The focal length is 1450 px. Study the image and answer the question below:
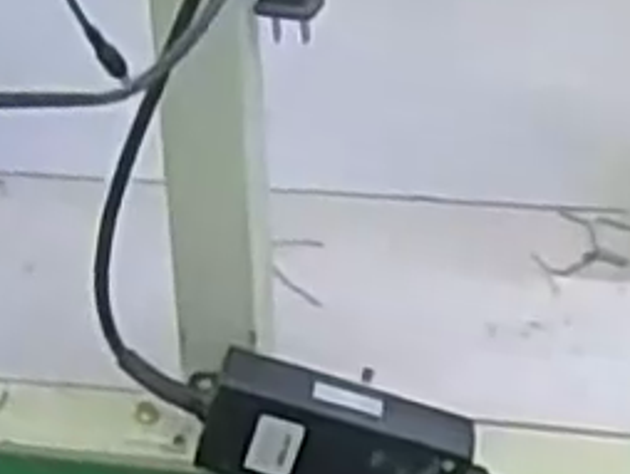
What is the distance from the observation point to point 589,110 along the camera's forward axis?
3.263 ft

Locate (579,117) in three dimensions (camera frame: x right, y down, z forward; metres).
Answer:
(0.181, -0.082, 0.997)

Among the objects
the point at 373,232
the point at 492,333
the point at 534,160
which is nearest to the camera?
the point at 492,333

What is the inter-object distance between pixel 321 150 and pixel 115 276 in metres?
0.327

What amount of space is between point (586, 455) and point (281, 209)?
32.3 cm

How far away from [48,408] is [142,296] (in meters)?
0.129

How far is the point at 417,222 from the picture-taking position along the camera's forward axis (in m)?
0.905

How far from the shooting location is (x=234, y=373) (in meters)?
0.627

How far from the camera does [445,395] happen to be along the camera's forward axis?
719 millimetres

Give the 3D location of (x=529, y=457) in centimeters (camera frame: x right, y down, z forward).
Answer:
(9.5, 9.8, 65.0)

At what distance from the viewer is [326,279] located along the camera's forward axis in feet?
2.718

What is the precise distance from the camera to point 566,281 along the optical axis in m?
0.832

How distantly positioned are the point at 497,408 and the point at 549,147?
12.86 inches

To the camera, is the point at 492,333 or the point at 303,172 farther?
the point at 303,172

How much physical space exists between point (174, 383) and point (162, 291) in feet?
0.135

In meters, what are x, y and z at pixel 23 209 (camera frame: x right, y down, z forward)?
(-0.182, -0.017, 0.905)

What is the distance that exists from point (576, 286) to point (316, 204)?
188mm

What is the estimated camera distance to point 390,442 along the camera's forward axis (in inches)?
24.32

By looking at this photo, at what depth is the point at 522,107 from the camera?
98.3 centimetres

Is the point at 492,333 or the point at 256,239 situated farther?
the point at 492,333

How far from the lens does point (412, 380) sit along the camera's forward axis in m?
0.735

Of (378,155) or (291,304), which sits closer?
(291,304)

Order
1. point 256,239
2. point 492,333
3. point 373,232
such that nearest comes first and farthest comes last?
point 256,239 → point 492,333 → point 373,232
